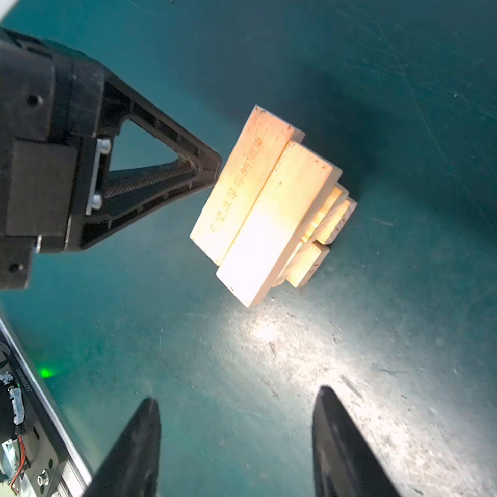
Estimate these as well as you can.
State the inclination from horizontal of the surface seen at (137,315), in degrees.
Approx. 0 deg

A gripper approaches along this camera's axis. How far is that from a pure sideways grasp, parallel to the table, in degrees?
Approx. 58 deg

